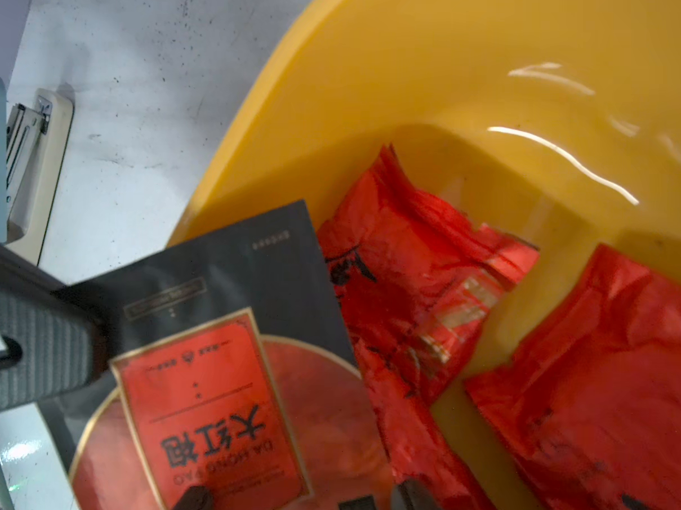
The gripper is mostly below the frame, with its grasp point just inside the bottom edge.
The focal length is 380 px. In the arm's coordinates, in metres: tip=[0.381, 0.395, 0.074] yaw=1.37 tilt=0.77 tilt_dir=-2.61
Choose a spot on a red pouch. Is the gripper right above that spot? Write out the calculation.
Red pouch: pixel (668, 418)
Going straight down, the gripper lands at: (302, 504)
Error right in the image: about 0.074 m
Error up in the image: about 0.024 m
Image right, in the arm's axes = (cos(yaw), sin(yaw)) = (cos(1.37), sin(1.37)) = (0.199, 0.980)
Image up, in the arm's axes = (-sin(yaw), cos(yaw)) = (-0.980, 0.199)
Move = error right * image right + error up * image up = 0.074 * (0.199, 0.980) + 0.024 * (-0.980, 0.199) = (-0.009, 0.077) m
Target = tip + move = (0.381, 0.395) + (-0.009, 0.077) = (0.372, 0.472) m
Length of the move = sqrt((-0.009)^2 + 0.077^2) = 0.078 m
Lined up (within 0.02 m)? 0.078 >= 0.02, so no
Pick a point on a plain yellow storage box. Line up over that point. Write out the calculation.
Plain yellow storage box: pixel (605, 99)
Going straight down, the gripper lands at: (302, 504)
Error right in the image: about 0.067 m
Error up in the image: about 0.092 m
Image right, in the arm's axes = (cos(yaw), sin(yaw)) = (cos(1.37), sin(1.37)) = (0.199, 0.980)
Image up, in the arm's axes = (-sin(yaw), cos(yaw)) = (-0.980, 0.199)
Move = error right * image right + error up * image up = 0.067 * (0.199, 0.980) + 0.092 * (-0.980, 0.199) = (-0.077, 0.084) m
Target = tip + move = (0.381, 0.395) + (-0.077, 0.084) = (0.304, 0.479) m
Length of the move = sqrt((-0.077)^2 + 0.084^2) = 0.114 m
Lined up to begin with (within 0.02 m)? 0.114 >= 0.02, so no
